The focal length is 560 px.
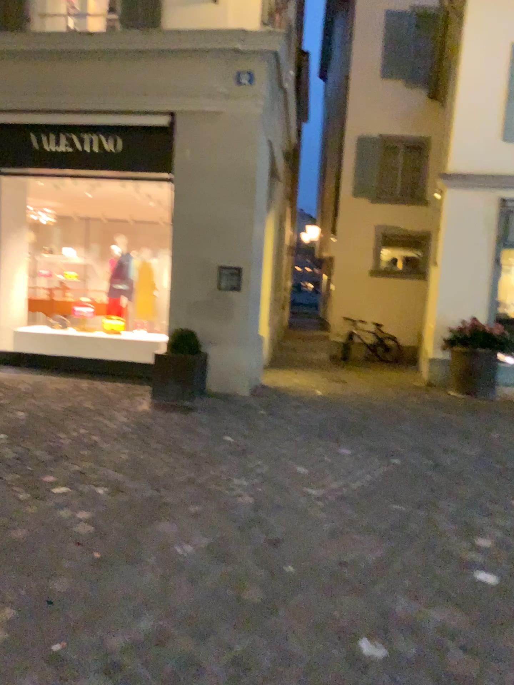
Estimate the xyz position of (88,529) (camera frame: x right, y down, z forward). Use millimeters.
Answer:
(-829, 964, 2779)

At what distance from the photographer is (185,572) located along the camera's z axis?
2432 millimetres

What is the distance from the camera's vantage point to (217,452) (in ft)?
13.4

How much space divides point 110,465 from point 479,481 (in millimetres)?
2510

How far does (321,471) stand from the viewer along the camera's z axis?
3844 mm

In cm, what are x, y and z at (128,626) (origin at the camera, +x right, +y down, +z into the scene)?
(-47, 106, 205)

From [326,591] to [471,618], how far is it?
0.57 m

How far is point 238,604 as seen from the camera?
222cm

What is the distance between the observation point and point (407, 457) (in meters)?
4.30

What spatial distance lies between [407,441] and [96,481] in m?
2.64

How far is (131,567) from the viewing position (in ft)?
8.05

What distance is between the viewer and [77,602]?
218 centimetres

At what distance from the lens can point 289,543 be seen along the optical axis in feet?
8.98

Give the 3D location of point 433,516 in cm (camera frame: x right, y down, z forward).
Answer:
(101, 103, 318)

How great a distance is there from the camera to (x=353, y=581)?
2.44 m
